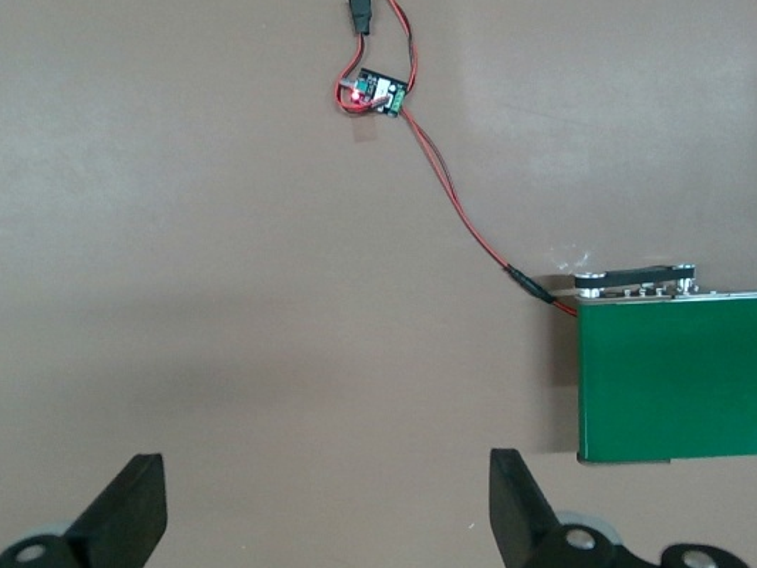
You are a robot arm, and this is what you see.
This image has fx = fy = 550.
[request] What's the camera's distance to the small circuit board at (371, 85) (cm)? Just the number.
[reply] 53.8
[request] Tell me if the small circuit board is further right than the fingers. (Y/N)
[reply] Y
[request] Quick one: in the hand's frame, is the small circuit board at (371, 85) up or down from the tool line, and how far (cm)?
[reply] up 19.5
